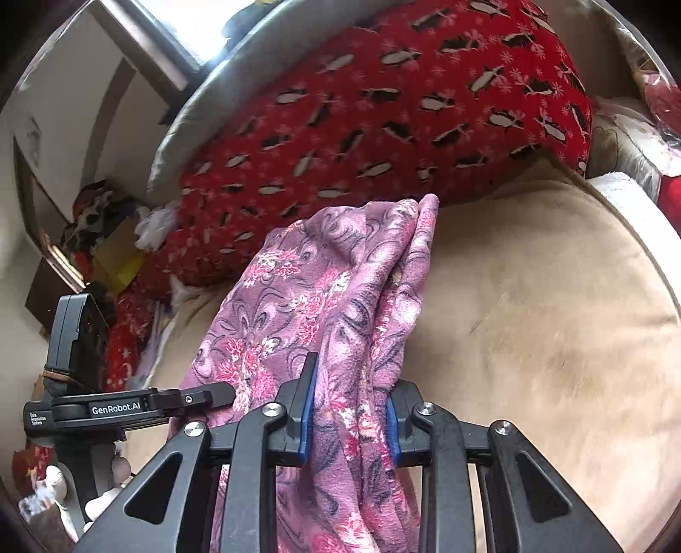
[request] What's the distance from my viewpoint to the point at (468, 197), in mm? Roughly is fine. Reply in plain English.
[reply] Roughly 315 mm from the viewpoint.
[request] From where this photo was taken, how far away is the point at (402, 443), in mm? Roughly is fine. Reply in plain English.
[reply] Close to 69 mm.
[request] Give me the range from the camera to the red penguin-print pillow seen at (383, 106). Give it in mm. Roughly is fine. Reply in plain English.
[reply] The camera is 275 mm from the red penguin-print pillow seen at (383, 106).
[request] For the log: distance between the red penguin-print pillow seen at (383, 106) and the point at (350, 366), in mm? Roughly is fine. Reply in plain English.
[reply] About 323 mm apart.
